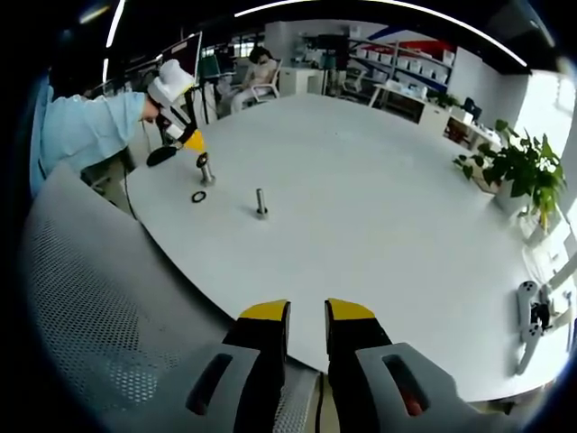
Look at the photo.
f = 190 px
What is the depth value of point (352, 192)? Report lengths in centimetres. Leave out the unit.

39.1

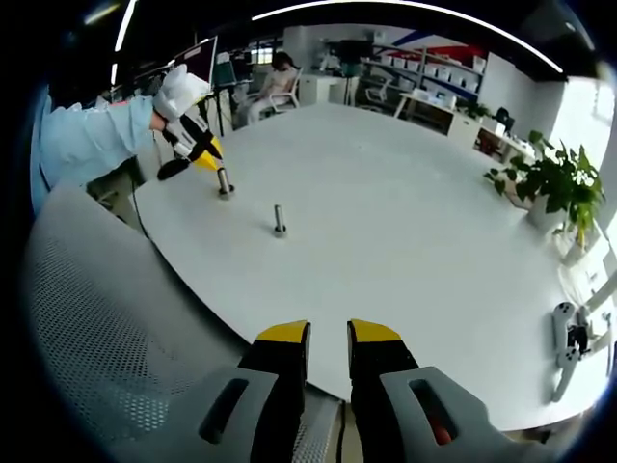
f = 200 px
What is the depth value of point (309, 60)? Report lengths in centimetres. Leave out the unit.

378.0

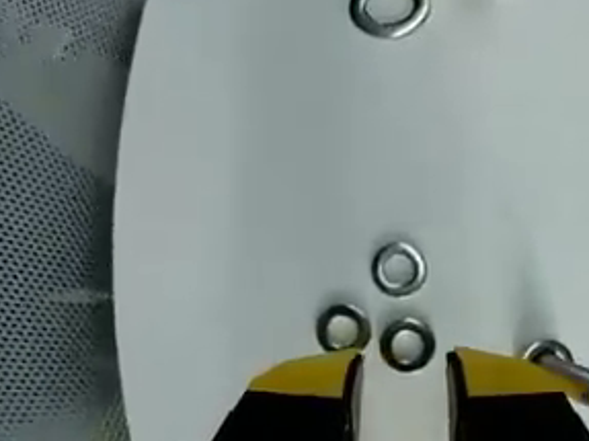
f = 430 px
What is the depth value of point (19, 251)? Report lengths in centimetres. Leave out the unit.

17.7

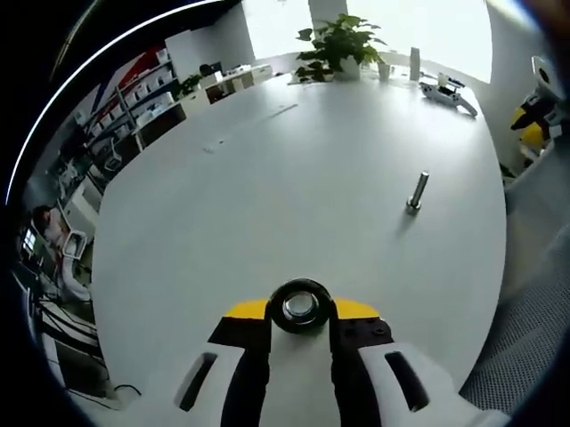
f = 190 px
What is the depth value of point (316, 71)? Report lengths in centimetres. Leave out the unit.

60.1

